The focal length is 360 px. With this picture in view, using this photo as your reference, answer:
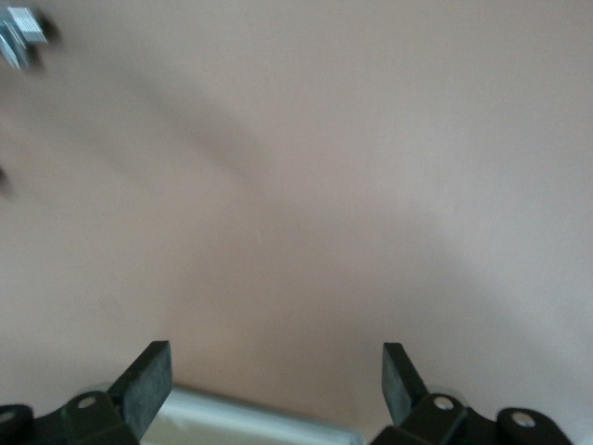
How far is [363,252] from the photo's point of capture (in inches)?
14.45

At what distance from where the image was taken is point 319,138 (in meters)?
0.326

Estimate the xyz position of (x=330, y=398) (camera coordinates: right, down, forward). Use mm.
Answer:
(38, 210, 438)

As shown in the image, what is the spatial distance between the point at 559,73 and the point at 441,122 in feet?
0.342

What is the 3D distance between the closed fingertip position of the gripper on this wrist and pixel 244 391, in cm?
30.8

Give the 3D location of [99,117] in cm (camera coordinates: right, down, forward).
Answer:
(-17.8, -9.7, 31.8)

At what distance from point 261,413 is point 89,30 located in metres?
0.434

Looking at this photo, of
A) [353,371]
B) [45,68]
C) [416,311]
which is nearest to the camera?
[45,68]

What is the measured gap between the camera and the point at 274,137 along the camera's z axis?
0.326 m

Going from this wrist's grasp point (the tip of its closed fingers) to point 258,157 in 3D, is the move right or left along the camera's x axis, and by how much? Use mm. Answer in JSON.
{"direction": "left", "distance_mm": 28}

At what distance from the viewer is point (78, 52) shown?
0.299 meters

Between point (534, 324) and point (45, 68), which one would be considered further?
point (534, 324)

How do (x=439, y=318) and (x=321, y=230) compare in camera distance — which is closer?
(x=321, y=230)

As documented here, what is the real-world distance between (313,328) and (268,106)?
239mm

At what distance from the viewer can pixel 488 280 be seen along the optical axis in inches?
14.92

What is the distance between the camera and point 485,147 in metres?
0.329

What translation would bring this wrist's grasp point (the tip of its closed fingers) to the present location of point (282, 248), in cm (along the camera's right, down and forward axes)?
(-0.7, -4.0, 20.1)

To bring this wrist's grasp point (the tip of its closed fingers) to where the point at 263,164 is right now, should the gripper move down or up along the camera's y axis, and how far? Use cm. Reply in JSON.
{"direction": "up", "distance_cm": 12.0}

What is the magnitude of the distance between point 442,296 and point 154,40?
1.212ft

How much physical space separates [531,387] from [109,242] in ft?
1.681

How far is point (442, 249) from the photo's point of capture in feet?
1.200

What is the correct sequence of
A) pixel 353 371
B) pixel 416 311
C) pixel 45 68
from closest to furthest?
1. pixel 45 68
2. pixel 416 311
3. pixel 353 371

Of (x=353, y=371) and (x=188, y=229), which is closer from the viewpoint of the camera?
(x=188, y=229)

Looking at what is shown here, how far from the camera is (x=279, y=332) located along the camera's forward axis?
40.2 centimetres

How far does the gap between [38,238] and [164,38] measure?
0.773 feet

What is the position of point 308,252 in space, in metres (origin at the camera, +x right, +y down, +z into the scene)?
(0.009, 0.027, 0.367)

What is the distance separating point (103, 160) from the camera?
1.089 feet
